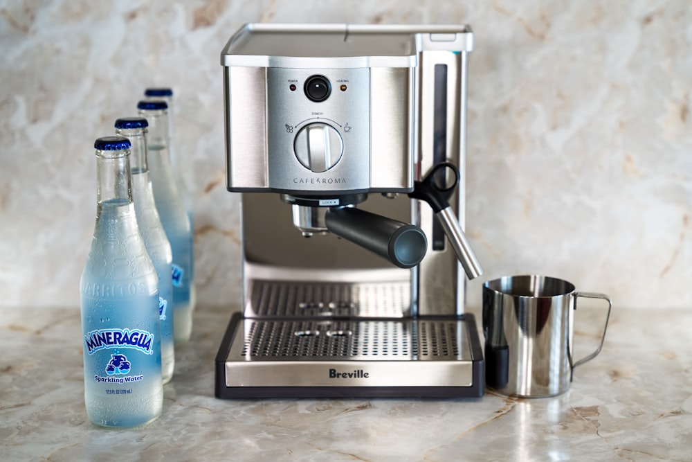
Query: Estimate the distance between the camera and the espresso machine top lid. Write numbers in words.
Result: one hundred fifteen centimetres
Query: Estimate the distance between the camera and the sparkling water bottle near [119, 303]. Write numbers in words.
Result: one hundred eleven centimetres
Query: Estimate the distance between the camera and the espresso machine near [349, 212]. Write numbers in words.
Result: one hundred thirteen centimetres
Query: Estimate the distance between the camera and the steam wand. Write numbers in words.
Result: one hundred fifteen centimetres
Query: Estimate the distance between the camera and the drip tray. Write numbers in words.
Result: one hundred eighteen centimetres
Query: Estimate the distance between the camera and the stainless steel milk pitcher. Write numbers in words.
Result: one hundred nineteen centimetres
